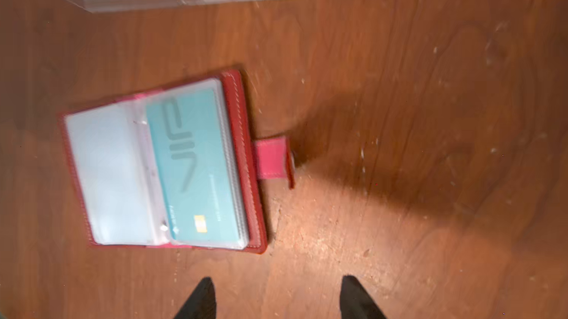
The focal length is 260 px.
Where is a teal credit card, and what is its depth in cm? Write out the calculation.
Pixel: (187, 112)
Edge pixels: (181, 87), (211, 247)
Size in pixels = √((211 - 181)² + (247 - 87)²) = 163 px
Real size ≈ 9.4 cm
Distance from the camera = focal length × real size / size in pixels = 260 × 9.4 / 163 = 15.0 cm
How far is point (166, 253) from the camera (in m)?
0.190
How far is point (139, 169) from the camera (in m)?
0.175
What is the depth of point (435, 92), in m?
0.119
